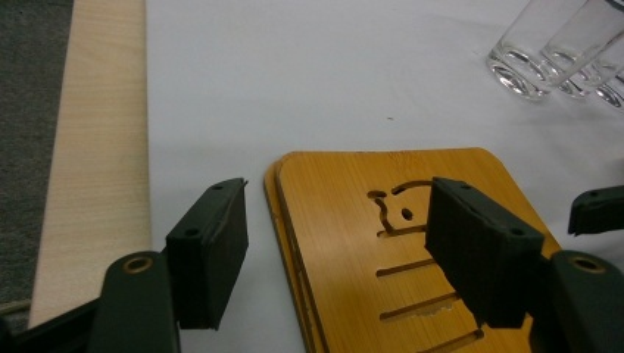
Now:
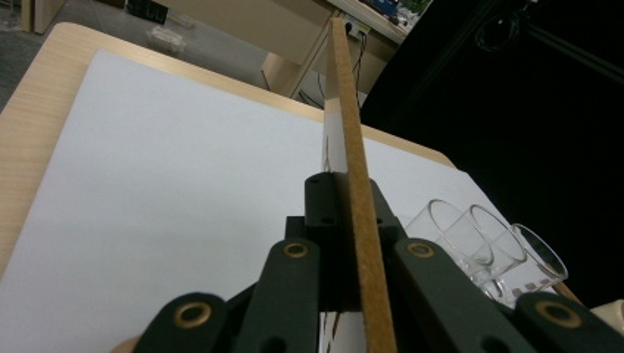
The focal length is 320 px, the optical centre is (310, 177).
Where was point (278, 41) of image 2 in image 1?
out of view
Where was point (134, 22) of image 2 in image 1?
out of view
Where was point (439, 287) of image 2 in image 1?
on the gripper
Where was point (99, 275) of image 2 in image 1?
[224, 47]
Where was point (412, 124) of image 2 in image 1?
out of view
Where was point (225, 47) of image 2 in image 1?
out of view
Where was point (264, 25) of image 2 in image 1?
out of view
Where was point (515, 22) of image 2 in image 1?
out of view
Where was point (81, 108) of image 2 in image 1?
out of view
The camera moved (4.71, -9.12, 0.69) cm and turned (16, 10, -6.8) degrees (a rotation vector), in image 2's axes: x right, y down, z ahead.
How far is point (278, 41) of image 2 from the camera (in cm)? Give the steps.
Match in image 1: out of view, so can't triangulate
Depth: about 167.6 cm
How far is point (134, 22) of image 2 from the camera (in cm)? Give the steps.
Match in image 1: out of view, so can't triangulate
Depth: about 185.8 cm
